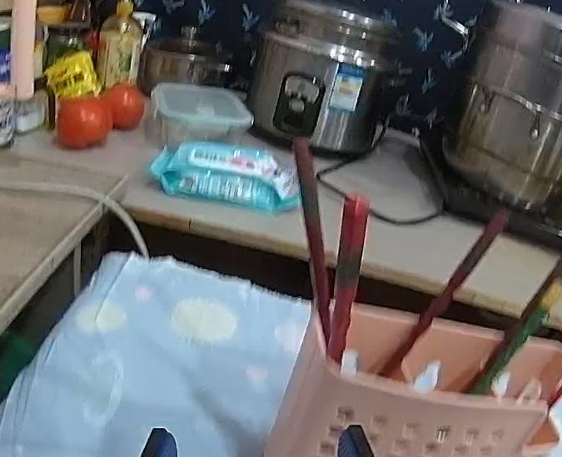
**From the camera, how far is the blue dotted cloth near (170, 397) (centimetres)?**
36.3 centimetres

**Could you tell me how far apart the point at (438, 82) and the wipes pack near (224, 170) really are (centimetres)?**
66.4 centimetres

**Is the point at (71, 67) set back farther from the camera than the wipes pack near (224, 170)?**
yes

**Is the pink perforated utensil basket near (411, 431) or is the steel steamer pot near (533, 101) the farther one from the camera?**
the steel steamer pot

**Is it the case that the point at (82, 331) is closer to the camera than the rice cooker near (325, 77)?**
yes

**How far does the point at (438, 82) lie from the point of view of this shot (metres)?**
1.081 metres

